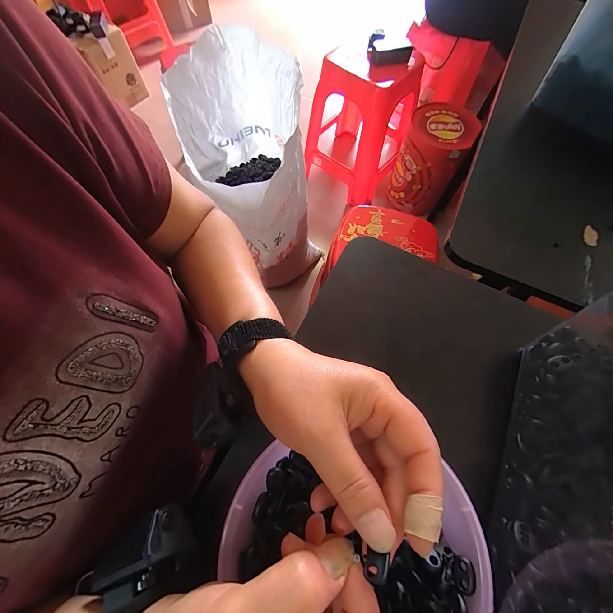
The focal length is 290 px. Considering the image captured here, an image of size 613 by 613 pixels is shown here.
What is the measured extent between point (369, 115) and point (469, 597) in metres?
1.189

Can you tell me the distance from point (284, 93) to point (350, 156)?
945 mm

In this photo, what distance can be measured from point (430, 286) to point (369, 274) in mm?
74

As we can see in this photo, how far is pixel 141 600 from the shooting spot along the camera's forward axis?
16.8 centimetres

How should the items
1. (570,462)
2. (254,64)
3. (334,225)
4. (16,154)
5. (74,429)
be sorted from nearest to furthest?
(16,154) → (74,429) → (570,462) → (254,64) → (334,225)

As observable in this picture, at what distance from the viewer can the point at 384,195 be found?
1.281 meters

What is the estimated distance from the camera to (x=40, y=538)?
0.562 feet

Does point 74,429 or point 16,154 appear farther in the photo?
point 74,429

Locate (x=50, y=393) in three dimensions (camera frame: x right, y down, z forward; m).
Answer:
(-0.152, 0.051, 0.170)

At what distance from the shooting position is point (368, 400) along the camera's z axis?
0.539 feet

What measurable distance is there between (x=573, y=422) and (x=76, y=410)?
1.308 feet

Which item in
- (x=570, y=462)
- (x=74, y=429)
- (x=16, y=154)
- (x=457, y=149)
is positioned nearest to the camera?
(x=16, y=154)

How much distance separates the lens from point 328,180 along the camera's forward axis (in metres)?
1.239

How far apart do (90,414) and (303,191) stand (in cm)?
65.1

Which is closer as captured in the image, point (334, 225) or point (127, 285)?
point (127, 285)

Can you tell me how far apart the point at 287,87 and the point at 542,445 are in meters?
0.706

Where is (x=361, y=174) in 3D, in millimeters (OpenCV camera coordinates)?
(227, -539, 1177)

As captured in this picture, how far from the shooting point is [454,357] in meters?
0.333

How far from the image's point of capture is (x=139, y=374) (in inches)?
8.40

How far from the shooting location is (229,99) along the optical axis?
2.202 feet

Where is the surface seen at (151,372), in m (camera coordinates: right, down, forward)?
(-0.121, 0.051, 0.224)

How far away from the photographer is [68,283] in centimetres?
17.1

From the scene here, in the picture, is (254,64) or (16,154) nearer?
(16,154)
